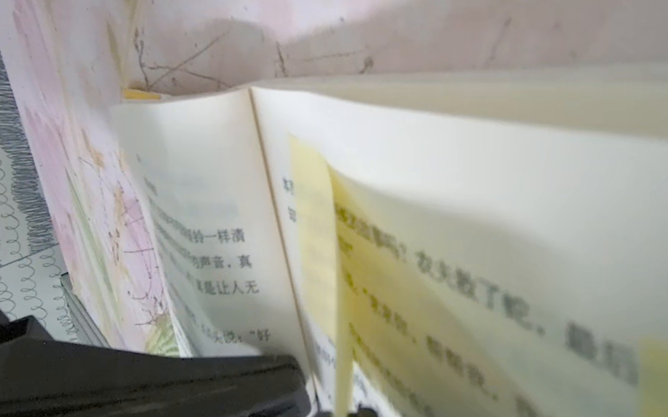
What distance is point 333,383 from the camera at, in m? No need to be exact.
Approximately 0.14 m.
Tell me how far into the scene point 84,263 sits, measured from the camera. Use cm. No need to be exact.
Somewhere near 47 cm.
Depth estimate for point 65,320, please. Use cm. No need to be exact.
Roughly 65 cm.
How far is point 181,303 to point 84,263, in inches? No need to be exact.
About 14 in, straight-line.
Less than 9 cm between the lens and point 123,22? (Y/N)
N
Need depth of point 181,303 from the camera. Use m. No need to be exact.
Estimated at 0.18 m.
